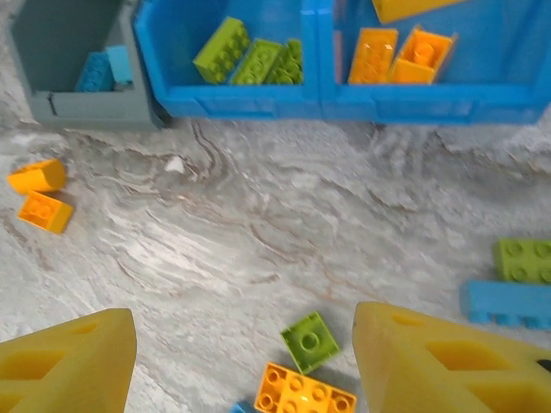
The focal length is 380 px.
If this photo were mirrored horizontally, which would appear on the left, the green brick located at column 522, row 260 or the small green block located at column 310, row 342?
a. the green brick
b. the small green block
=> a.
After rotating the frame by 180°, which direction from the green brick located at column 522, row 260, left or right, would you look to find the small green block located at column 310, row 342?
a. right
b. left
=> a.
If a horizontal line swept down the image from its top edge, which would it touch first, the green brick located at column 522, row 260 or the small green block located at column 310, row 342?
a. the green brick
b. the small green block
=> a.
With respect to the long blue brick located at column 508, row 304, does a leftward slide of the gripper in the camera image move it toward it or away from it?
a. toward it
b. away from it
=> b.
